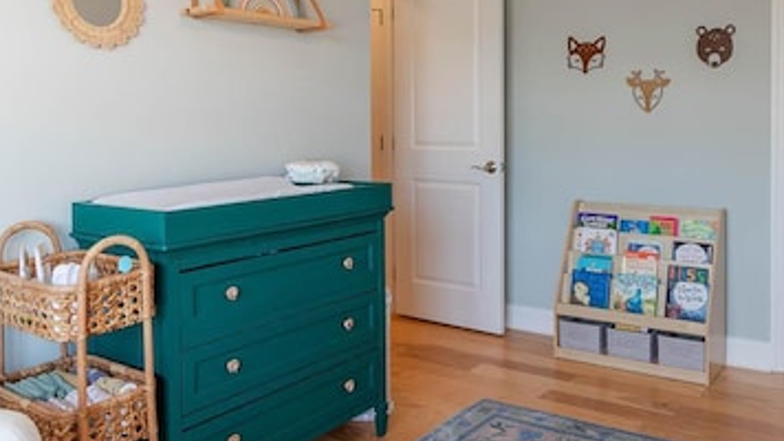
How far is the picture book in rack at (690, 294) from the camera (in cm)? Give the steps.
Endpoints: (688, 266), (688, 321)
Actual size ~ 25.6 cm
Size in pixels = 321 - 266 = 55 px
Focal length ~ 720 px
Depth = focal length * actual size / size in pixels = 720 * 25.6 / 55 = 335.1 cm
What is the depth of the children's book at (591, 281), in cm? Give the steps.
Endpoints: (590, 254), (591, 307)
Actual size ~ 26.1 cm
Size in pixels = sqrt((591 - 590)**2 + (307 - 254)**2) = 53 px
Depth = focal length * actual size / size in pixels = 720 * 26.1 / 53 = 354.6 cm
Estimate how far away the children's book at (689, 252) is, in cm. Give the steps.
Endpoints: (671, 252), (712, 255)
Actual size ~ 19.2 cm
Size in pixels = sqrt((712 - 671)**2 + (255 - 252)**2) = 41 px
Depth = focal length * actual size / size in pixels = 720 * 19.2 / 41 = 337.2 cm
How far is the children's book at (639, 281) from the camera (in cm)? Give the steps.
Endpoints: (645, 247), (645, 314)
Actual size ~ 32.5 cm
Size in pixels = 314 - 247 = 67 px
Depth = focal length * actual size / size in pixels = 720 * 32.5 / 67 = 349.3 cm
